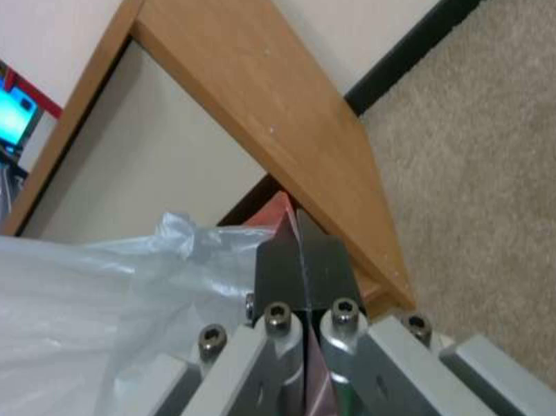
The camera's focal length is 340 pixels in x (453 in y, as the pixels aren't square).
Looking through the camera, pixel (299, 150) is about 0.383 metres away.
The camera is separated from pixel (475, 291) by 0.440 metres.
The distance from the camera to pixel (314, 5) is 0.623 metres.
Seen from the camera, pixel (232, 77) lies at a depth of 0.329 metres.
